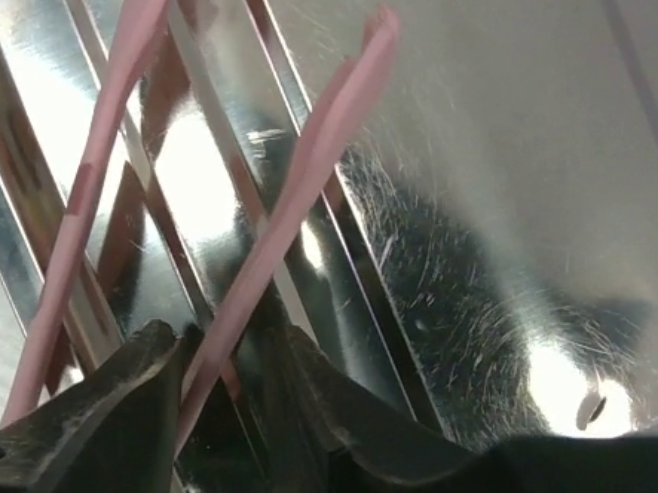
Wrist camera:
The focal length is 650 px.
The 3D distance between pixel <507, 268> and pixel <468, 168> comes to 0.028 m.
A string stretched from pixel <181, 190> to pixel <401, 8> would measure 0.075 m.
The z-distance from the camera to pixel <181, 190> is 0.167 m.
In camera coordinates, pixel <213, 284> has a depth of 0.168 m.
The range from the camera to pixel <376, 322> is 0.174 m.
